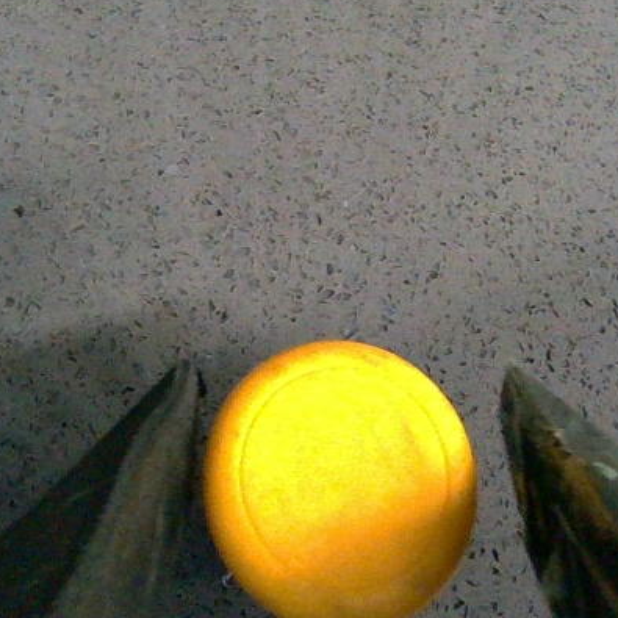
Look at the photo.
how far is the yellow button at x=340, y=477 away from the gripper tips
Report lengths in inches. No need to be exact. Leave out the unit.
1
